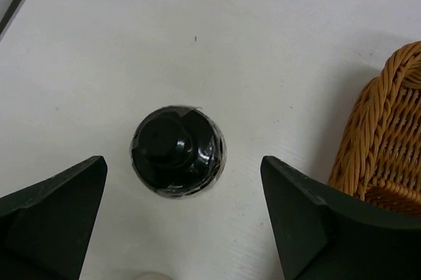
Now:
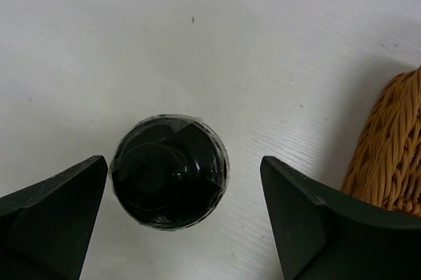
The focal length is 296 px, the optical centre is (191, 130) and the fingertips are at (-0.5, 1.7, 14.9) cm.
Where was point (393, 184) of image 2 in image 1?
[367, 165]
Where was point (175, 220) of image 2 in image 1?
[182, 185]
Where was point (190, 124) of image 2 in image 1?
[192, 111]
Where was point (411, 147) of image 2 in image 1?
[380, 133]
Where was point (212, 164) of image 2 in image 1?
[211, 141]
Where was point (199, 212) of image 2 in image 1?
[200, 177]
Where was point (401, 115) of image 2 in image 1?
[371, 107]
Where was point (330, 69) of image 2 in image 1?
[315, 76]
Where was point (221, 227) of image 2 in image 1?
[224, 215]
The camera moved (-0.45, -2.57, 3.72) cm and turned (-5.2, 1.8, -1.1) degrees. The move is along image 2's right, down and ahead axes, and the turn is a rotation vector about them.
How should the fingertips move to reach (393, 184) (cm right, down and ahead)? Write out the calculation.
Match in image 1: (367, 165)
Lens distortion: small
With the camera's turn undone = (367, 165) rotated by (5.2, -1.8, 1.1) degrees = (353, 141)
Parallax in y = 141 − 184 = -43 px
Pixels from centre = 141 − 130 = 11 px
Depth = (focal length × move down − pixels from centre × move ahead) / parallax = (296 × (-2.57) − 11 × 3.72) / (-43) = (-760.72 − 40.92) / (-43) = -801.64 / (-43) = 18.6 cm
Right of the camera ≈ 12.8 cm
Down from the camera ≈ 3.5 cm
Offset = (right, down, depth) − fingertips = (12.8, 3.5, 18.6) − (-0.5, 1.7, 14.9) = (13.3, 1.8, 3.7) cm
Is that point where the fingertips would close? no
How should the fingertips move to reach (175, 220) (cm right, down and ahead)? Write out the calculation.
Match in image 1: (182, 185)
Lens distortion: small
With the camera's turn undone = (182, 185) rotated by (5.2, -1.8, 1.1) degrees = (172, 157)
Parallax in y = 157 − 220 = -63 px
Pixels from centre = 157 − 130 = 27 px
Depth = (focal length × move down − pixels from centre × move ahead) / parallax = (296 × (-2.57) − 27 × 3.72) / (-63) = (-760.72 − 100.44) / (-63) = -861.16 / (-63) = 13.7 cm
Right of the camera = (x − centre x) × depth / focal length = (175 − 191) × 13.7 / 296 = -0.7 cm
Down from the camera = (y − centre y) × depth / focal length = (220 − 130) × 13.7 / 296 = 4.2 cm
Offset = (right, down, depth) − fingertips = (-0.7, 4.2, 13.7) − (-0.5, 1.7, 14.9) = (-0.2, 2.5, -1.2) cm
Is that point where the fingertips would close? maybe
